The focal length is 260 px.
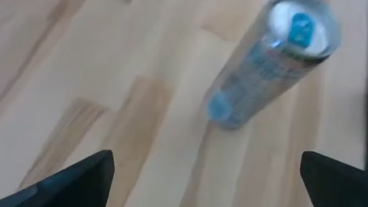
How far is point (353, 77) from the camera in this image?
0.346m

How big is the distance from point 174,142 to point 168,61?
0.298 feet

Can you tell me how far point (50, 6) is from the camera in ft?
0.934

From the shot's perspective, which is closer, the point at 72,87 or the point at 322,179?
the point at 322,179

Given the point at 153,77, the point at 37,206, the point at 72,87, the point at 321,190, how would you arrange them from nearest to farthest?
the point at 37,206
the point at 321,190
the point at 72,87
the point at 153,77

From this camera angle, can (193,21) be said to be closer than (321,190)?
No

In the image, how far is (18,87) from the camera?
24.3 cm

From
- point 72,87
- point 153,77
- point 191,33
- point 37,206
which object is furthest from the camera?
point 191,33

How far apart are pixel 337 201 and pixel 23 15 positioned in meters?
0.313

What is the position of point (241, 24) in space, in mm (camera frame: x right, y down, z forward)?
(73, -100, 337)

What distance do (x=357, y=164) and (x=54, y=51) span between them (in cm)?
35.1

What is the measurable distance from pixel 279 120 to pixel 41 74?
25.2 cm

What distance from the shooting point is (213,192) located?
24.3cm

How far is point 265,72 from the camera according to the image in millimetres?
178

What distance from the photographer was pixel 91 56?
27.2cm

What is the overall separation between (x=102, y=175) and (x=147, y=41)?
22.3 cm

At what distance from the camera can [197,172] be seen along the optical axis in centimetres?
24.8

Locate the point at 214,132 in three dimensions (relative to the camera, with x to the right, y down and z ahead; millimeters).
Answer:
(32, 30, 269)

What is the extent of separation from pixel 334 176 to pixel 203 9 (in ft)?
0.941

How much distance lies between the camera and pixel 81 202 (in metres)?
0.079

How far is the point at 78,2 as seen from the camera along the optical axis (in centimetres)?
29.5

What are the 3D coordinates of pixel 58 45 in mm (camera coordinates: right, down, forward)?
(-128, -60, 269)

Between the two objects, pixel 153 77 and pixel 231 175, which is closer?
pixel 231 175
